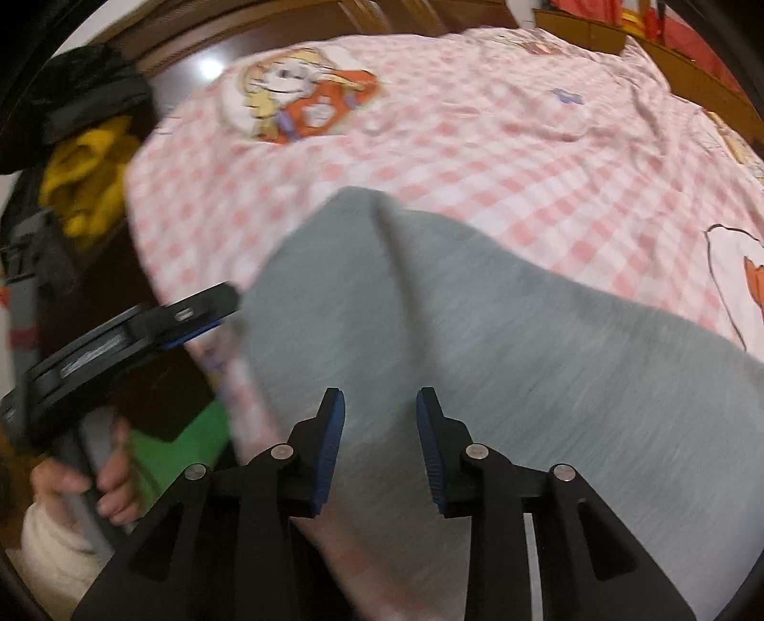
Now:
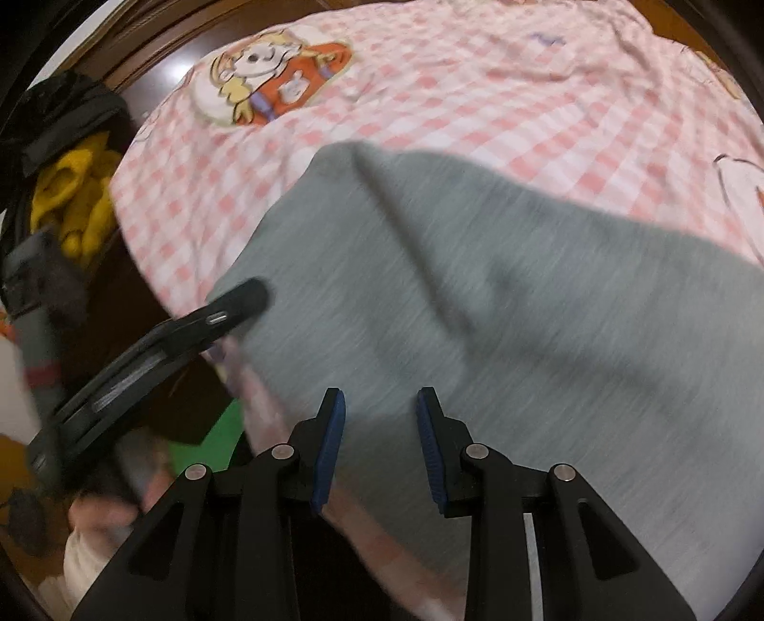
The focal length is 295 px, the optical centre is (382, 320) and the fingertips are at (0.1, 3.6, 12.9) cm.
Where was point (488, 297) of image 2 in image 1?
[475, 348]
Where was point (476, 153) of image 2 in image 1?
[482, 215]
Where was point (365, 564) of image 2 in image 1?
[334, 575]
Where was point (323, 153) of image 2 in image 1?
[343, 194]
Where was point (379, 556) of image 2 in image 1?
[351, 566]
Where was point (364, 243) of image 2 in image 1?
[369, 283]
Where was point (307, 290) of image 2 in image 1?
[311, 317]
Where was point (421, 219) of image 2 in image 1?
[424, 271]
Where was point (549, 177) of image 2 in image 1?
[544, 244]
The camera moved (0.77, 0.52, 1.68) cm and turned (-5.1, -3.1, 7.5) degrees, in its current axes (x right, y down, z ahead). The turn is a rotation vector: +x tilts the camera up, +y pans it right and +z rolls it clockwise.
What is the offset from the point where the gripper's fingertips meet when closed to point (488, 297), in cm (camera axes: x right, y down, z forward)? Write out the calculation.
Same point in image 1: (475, 348)
Lens distortion: too large to triangulate
Estimated depth ≈ 11.0 cm
Right of the camera ≈ 4.2 cm
Down from the camera ≈ -0.9 cm
Offset = (right, down, depth) - fingertips = (4.2, -0.9, 11.0) - (0.1, 3.6, 12.9) = (4.1, -4.5, -1.9) cm
Would the fingertips close on that exact spot? no
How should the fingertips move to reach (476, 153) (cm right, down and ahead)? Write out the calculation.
Same point in image 1: (482, 215)
Lens distortion: too large to triangulate
Estimated depth ≈ 14.3 cm
Right of the camera ≈ 5.4 cm
Down from the camera ≈ -9.6 cm
Offset = (right, down, depth) - fingertips = (5.4, -9.6, 14.3) - (0.1, 3.6, 12.9) = (5.3, -13.2, 1.4) cm
Would the fingertips close on that exact spot? no
